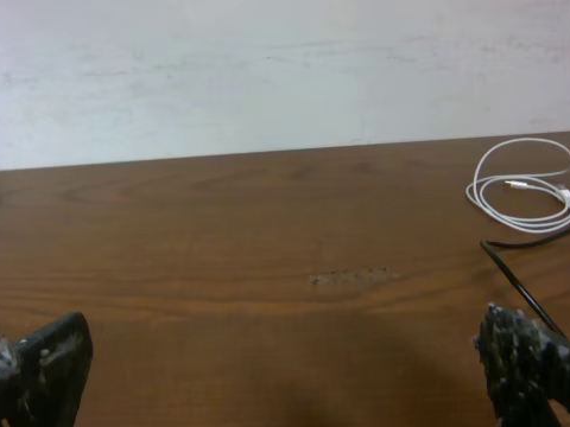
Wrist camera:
| distance from pixel 227,68 to pixel 152,365 (centimeters) | 41.7 |
| pixel 227,68 depth estimate (centimeters) | 55.0 |
| distance from pixel 74,231 to pixel 520,109 (centimeters) | 64.2 |
| nearest pick (pixel 397,406, pixel 520,109) | pixel 397,406 |
| pixel 151,52 depth (centimeters) | 54.0 |
| pixel 74,231 or pixel 152,365 in front | pixel 152,365 |
| pixel 498,119 z distance from camera (centimeters) | 58.4 |
